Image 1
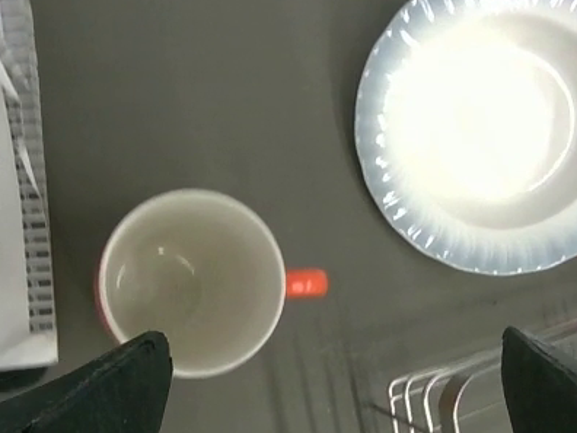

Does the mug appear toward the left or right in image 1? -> left
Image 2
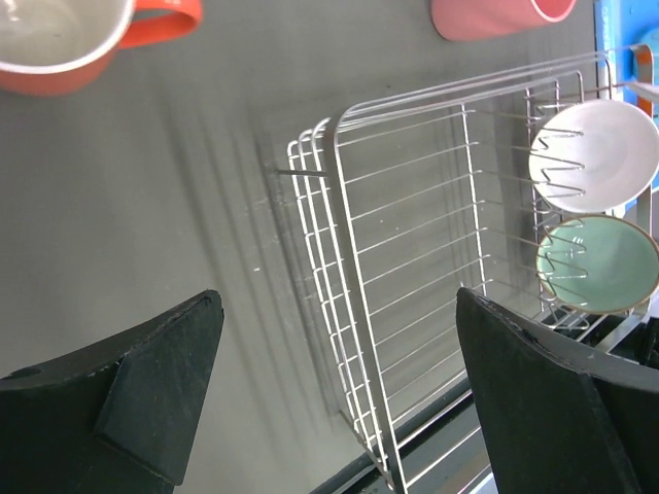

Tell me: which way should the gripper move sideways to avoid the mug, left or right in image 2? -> left
